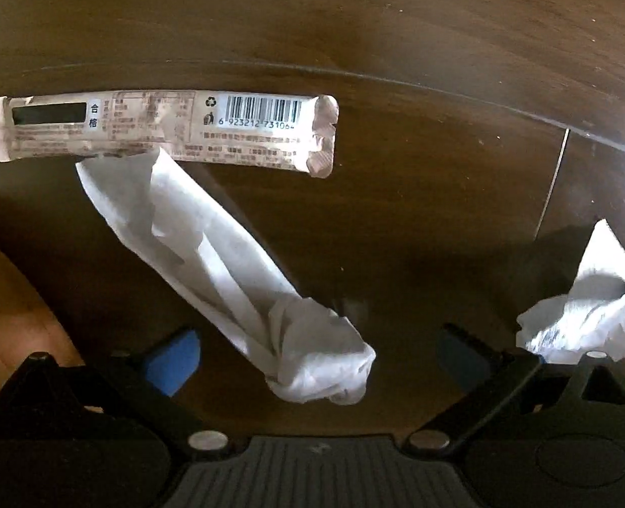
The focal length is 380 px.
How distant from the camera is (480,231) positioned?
138 mm

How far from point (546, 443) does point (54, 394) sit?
10.1 cm

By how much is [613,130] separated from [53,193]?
0.234 meters

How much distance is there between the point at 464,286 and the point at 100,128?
0.156 metres

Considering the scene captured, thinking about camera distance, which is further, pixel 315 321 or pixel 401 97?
pixel 315 321

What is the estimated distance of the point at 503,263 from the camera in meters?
0.146

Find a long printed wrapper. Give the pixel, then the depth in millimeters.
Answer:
[162, 136], 118 millimeters

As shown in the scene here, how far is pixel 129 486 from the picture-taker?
0.047 metres

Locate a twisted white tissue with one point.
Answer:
(222, 276)

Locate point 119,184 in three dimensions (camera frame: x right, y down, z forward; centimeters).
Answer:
(-6.9, -2.4, 12.1)

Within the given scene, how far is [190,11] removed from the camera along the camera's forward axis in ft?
0.319

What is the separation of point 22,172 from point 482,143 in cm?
18.1

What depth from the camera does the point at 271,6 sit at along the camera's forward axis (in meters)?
0.098

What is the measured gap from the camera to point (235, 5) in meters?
0.097

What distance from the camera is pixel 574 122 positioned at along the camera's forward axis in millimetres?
114

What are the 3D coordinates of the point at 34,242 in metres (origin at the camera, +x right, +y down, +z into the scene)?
(-0.125, -0.004, 0.136)

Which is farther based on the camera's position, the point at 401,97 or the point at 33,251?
the point at 33,251

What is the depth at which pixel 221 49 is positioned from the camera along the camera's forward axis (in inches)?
4.11
